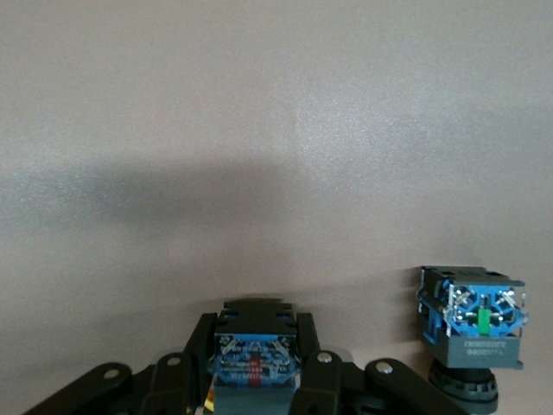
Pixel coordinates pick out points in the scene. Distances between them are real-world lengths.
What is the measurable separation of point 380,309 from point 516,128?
0.111m

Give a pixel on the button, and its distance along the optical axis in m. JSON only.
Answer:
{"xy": [257, 364], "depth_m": 0.134}

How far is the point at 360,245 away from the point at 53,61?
0.545 feet

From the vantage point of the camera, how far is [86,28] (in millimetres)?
148

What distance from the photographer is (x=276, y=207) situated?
161 mm

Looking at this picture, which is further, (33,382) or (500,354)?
(33,382)

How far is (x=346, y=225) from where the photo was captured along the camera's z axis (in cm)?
16.4

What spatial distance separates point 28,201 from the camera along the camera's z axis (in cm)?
15.7

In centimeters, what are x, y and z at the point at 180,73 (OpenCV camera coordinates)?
(-4.5, -6.2, 15.2)

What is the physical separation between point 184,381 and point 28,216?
11.7cm

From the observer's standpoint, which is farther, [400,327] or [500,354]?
[400,327]

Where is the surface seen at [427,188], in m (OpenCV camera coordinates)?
(0.073, -0.010, 0.163)

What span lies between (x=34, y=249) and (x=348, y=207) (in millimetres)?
153

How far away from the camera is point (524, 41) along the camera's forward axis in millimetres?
155

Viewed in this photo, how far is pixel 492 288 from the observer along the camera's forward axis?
14.2 centimetres

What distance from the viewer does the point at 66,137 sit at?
0.154 metres

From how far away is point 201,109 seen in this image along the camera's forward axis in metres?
0.154
